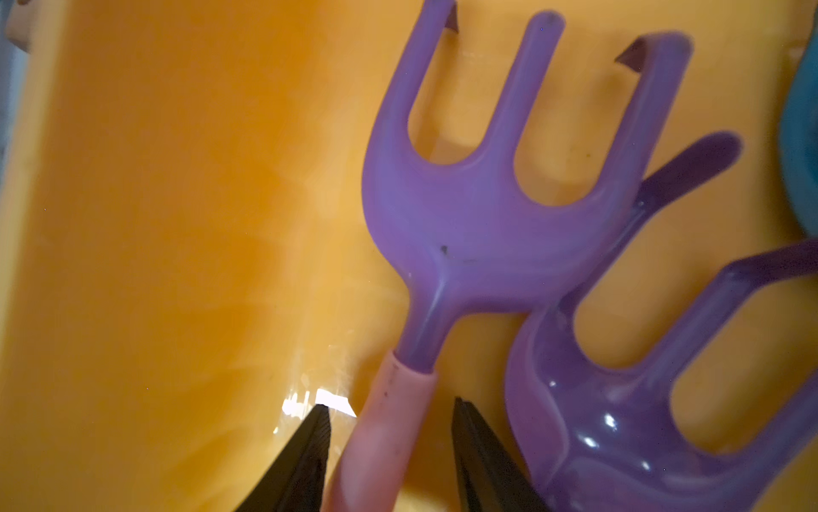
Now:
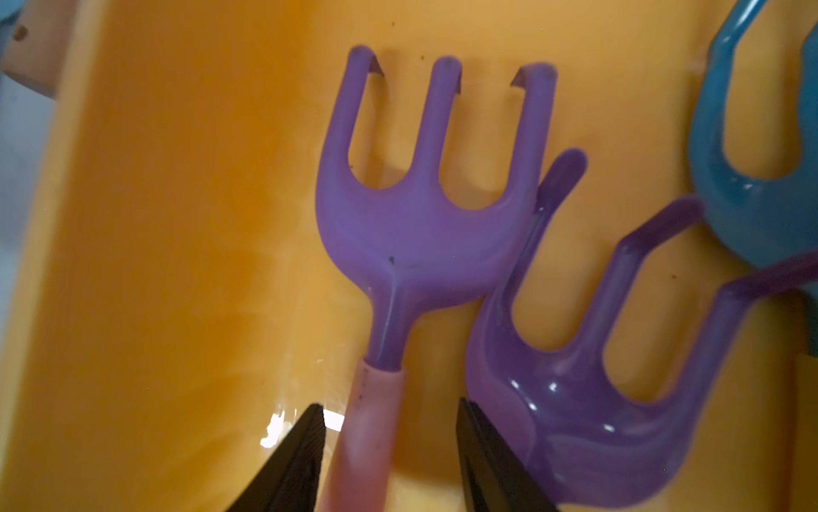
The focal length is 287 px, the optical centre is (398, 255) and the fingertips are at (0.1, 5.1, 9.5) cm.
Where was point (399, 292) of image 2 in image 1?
[446, 288]
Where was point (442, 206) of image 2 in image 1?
[512, 195]
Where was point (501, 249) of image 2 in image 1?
[580, 254]
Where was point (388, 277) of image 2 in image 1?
[435, 267]
